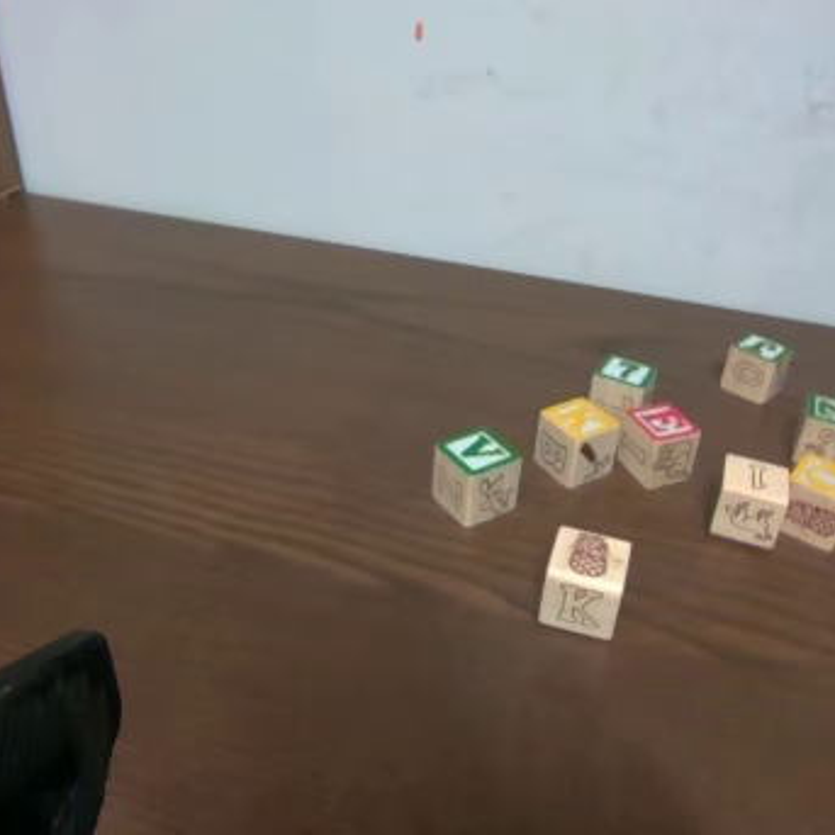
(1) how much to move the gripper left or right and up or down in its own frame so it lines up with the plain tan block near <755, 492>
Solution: 0.119 m to the right / 0.125 m down
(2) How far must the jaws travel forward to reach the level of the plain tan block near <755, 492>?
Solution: 0.233 m
